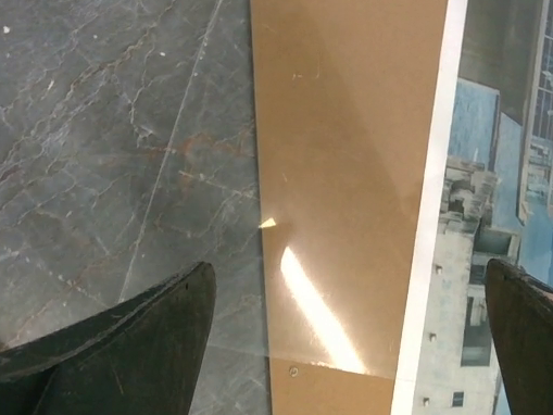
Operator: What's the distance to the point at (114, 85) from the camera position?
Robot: 9.2 inches
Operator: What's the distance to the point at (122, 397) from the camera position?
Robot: 3.7 inches
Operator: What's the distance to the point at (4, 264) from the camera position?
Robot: 8.8 inches
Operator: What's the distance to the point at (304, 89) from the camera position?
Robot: 9.9 inches
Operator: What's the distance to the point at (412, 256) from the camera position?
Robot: 10.6 inches
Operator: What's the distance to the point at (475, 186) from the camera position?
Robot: 11.0 inches
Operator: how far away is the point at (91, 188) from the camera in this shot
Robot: 9.1 inches
